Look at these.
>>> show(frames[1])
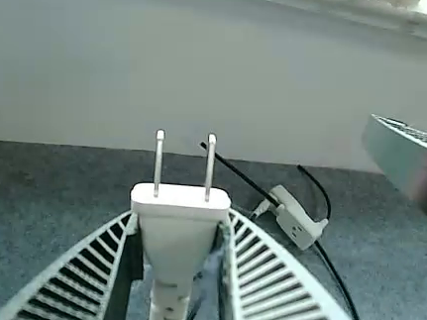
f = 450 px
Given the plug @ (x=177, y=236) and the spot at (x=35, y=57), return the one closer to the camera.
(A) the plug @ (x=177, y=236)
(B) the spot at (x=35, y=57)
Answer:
A
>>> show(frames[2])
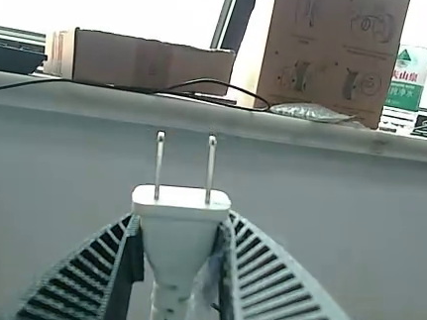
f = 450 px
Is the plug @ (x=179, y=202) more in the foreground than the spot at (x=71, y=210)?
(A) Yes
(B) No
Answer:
A
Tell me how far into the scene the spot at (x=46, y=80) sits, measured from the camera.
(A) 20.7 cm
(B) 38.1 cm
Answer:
B
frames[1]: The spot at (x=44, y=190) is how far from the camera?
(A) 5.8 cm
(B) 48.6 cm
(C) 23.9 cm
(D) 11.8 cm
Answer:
B
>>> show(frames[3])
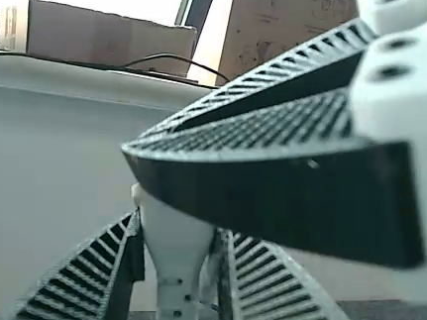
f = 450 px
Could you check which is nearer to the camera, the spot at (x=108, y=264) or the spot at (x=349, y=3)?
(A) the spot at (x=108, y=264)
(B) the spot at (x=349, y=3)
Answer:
A
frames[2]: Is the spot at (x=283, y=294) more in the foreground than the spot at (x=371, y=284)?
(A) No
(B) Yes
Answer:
B
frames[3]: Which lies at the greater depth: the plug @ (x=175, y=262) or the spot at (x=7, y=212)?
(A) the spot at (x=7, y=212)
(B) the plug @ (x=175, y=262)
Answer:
A
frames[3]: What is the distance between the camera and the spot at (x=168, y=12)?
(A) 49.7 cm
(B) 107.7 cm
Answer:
B
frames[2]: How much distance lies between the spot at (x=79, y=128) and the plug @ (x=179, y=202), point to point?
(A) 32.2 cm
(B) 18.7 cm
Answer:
A
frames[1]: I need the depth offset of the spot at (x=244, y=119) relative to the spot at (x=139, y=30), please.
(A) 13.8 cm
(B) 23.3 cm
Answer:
A
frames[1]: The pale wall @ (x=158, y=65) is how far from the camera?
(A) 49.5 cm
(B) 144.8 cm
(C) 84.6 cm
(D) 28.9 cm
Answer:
A
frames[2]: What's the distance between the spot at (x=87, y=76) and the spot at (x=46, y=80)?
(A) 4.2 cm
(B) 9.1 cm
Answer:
A
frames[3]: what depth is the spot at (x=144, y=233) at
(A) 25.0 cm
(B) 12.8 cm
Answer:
B
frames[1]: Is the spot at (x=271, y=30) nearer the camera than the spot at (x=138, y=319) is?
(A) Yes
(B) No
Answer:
B
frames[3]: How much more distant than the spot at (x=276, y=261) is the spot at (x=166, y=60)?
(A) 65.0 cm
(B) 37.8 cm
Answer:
B
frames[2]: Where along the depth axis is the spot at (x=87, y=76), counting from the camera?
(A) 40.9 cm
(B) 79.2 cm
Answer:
A
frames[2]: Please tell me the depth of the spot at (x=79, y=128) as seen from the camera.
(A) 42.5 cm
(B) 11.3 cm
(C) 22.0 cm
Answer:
A
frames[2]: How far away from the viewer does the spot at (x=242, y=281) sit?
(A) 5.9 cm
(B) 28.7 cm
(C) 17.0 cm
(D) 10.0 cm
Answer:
D
